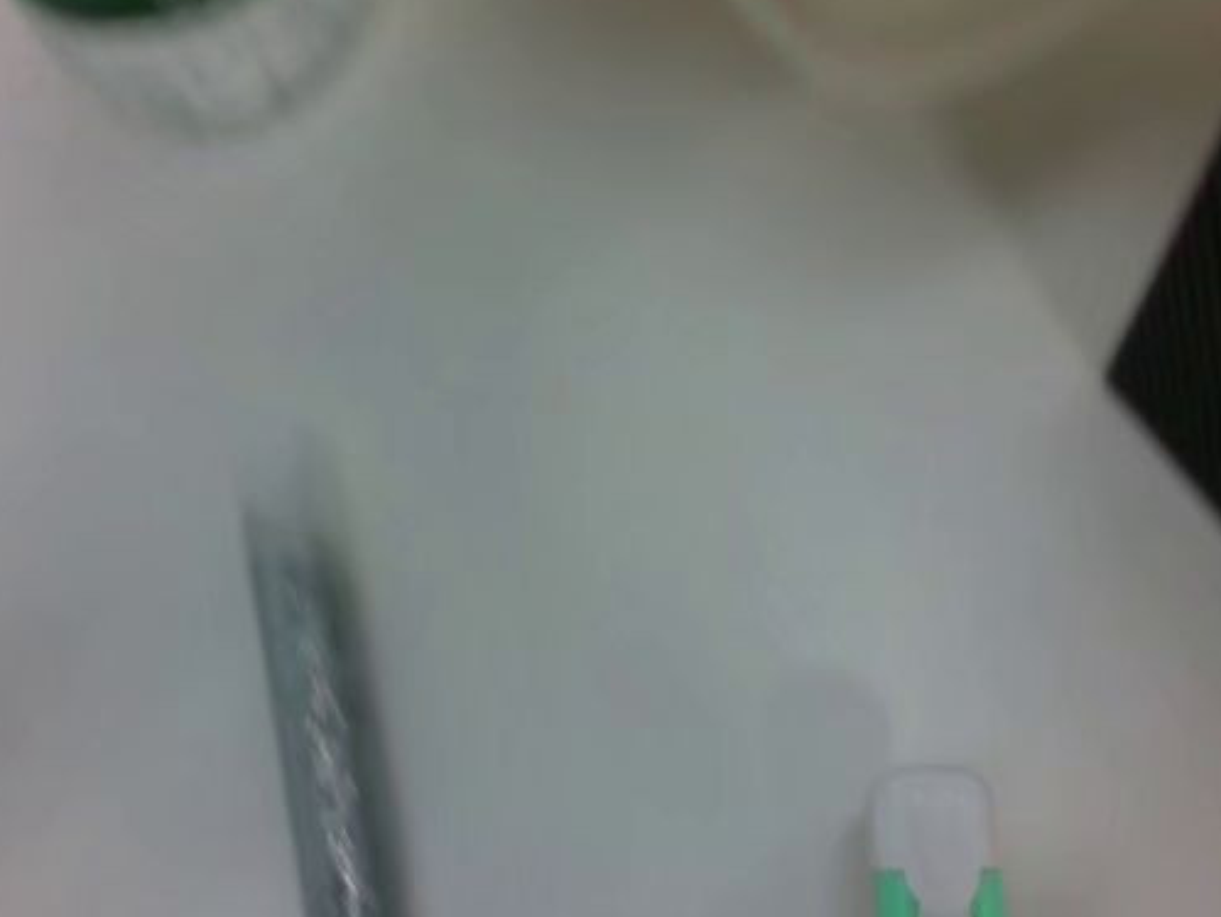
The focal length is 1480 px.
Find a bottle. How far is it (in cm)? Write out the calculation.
Position in the image: (204, 35)
Edges: (45, 39), (351, 39)
Span in the image = 351 - 45 = 306 px
Physical span: about 5.0 cm
Distance = focal length * physical span / span in the image = 1480 * 5.0 / 306 = 24.2 cm
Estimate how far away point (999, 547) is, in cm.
22.2
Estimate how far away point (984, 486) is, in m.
0.225
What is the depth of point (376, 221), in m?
0.249
